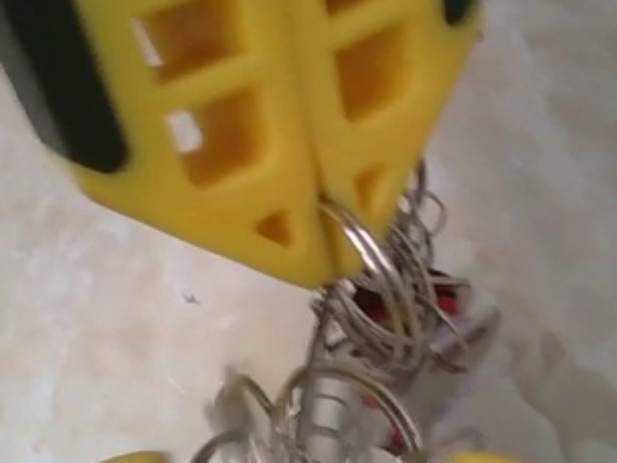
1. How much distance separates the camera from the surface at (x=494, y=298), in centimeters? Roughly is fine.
roughly 27 cm
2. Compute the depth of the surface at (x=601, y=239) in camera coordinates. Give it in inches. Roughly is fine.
roughly 11 in
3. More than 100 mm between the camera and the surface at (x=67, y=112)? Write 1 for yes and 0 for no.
0
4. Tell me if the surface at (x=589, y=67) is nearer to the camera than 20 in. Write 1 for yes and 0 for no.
1
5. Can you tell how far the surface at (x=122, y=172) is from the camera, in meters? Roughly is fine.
roughly 0.08 m
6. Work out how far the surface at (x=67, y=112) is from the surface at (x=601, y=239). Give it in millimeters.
roughly 236 mm
